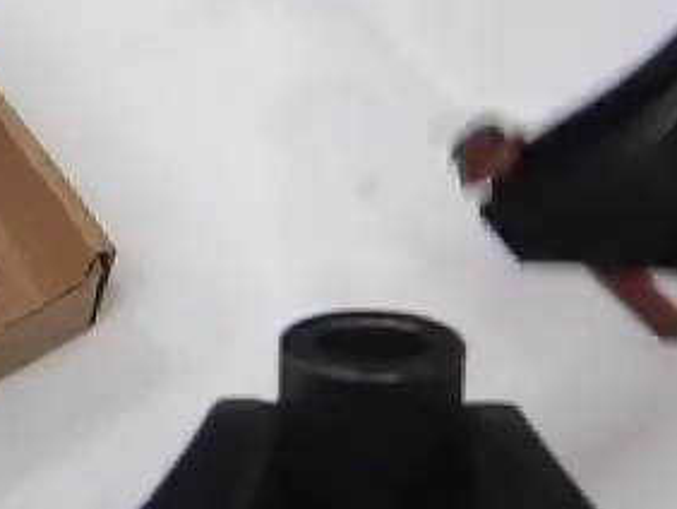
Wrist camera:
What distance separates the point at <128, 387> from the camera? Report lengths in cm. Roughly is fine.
It's 36 centimeters away.
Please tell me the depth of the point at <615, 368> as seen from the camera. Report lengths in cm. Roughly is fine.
The point at <615, 368> sits about 41 centimeters away.
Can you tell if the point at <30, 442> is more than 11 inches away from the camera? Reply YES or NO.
YES
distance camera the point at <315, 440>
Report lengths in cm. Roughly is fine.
Approximately 11 centimeters.
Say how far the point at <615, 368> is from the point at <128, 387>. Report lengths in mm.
Best guess: 164 millimeters.
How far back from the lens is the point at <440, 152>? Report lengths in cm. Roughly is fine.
44 centimeters or so.
